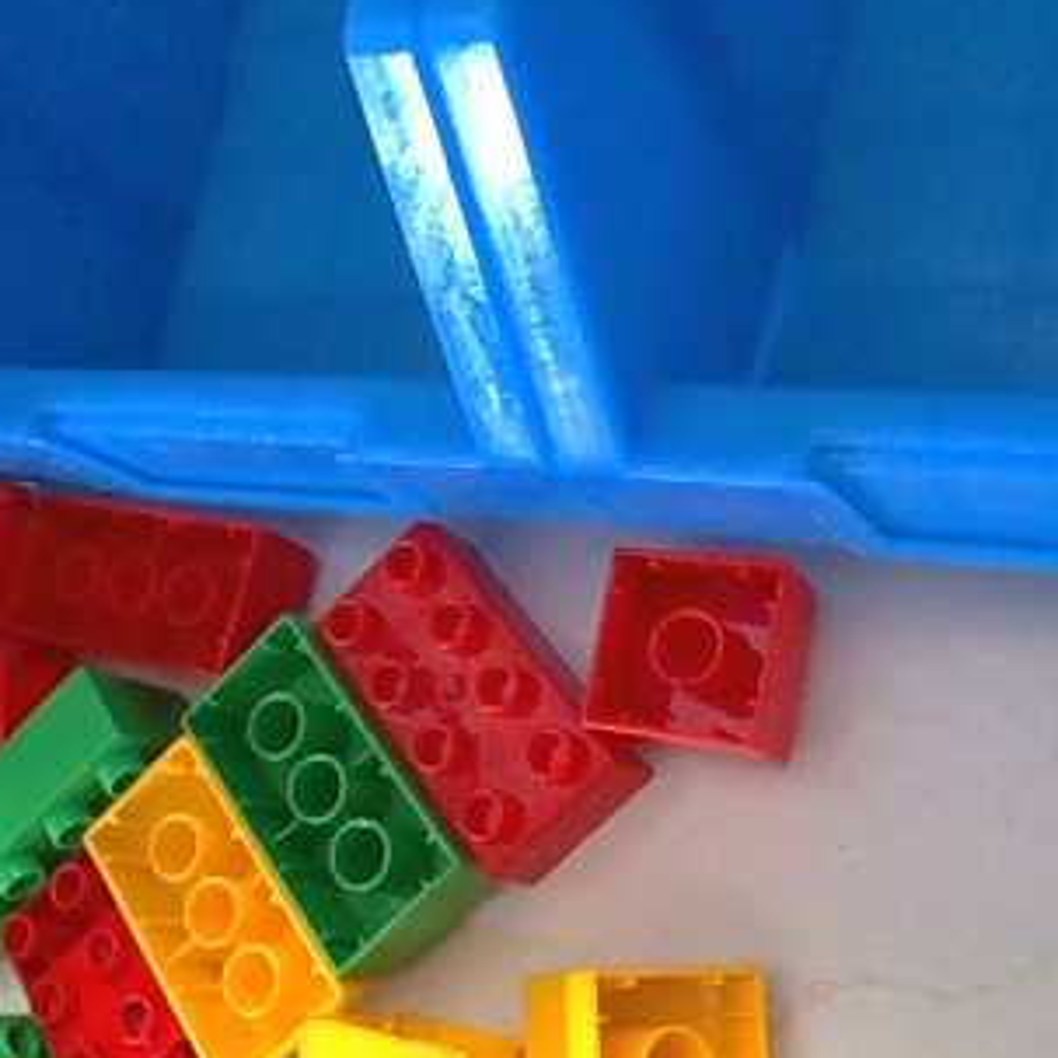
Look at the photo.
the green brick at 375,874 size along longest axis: 0.067 metres
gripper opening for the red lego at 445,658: 0.032 metres
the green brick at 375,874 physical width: 0.029 metres
